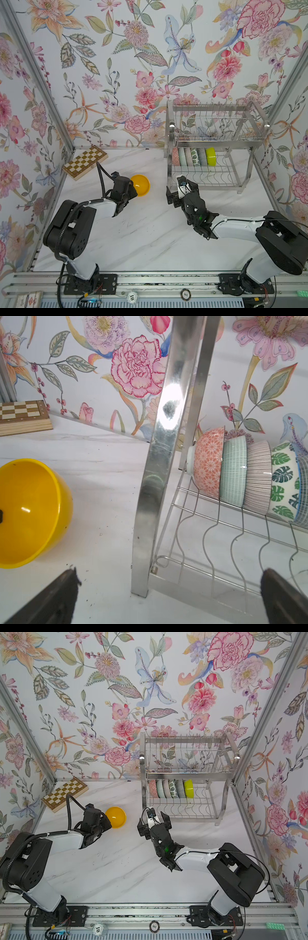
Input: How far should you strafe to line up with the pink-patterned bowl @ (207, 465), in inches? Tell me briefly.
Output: Estimate: 2.5 inches right.
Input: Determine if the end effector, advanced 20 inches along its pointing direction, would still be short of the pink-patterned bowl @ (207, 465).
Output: no
